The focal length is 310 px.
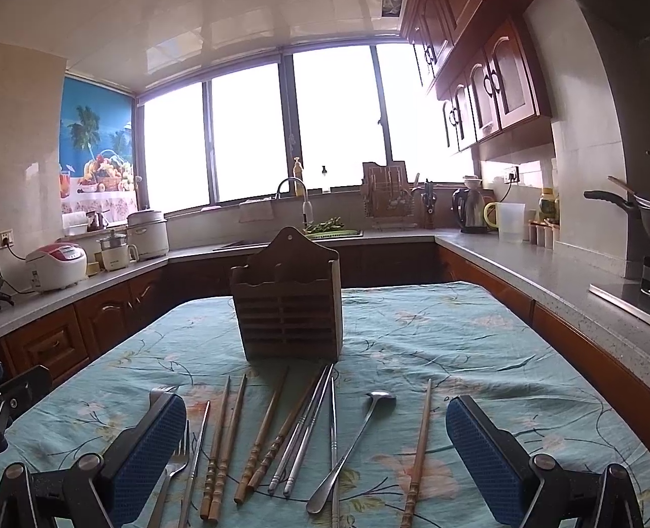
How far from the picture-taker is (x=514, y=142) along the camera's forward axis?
1.244 m

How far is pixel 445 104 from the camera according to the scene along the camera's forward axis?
1.760 m

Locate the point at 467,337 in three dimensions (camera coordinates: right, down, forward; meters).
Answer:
(0.227, 0.110, 0.447)

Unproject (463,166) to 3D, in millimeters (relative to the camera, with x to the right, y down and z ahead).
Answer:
(997, -731, 2043)

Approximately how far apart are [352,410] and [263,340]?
185 mm

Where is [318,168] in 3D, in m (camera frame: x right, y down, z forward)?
(-0.041, -0.690, 2.172)

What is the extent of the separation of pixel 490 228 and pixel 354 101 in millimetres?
1315

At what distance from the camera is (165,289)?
1577 mm

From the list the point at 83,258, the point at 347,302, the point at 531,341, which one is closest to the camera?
the point at 531,341

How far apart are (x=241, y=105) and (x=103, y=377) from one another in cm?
229.4

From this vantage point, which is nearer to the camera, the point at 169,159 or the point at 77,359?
the point at 77,359

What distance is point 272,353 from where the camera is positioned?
1.451 feet

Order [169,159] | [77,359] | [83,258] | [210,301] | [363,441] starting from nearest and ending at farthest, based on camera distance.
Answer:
[363,441] → [210,301] → [77,359] → [83,258] → [169,159]

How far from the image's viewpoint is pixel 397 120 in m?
2.068

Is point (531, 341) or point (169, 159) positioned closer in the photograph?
point (531, 341)

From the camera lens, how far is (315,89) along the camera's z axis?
2086mm

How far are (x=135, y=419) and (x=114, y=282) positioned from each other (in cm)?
115.3

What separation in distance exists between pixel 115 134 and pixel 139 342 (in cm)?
227.2

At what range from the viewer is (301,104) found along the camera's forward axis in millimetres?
2117

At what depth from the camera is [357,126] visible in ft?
6.912

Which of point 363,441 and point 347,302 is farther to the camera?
point 347,302

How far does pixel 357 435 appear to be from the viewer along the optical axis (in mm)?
260

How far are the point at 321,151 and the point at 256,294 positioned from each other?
6.344ft
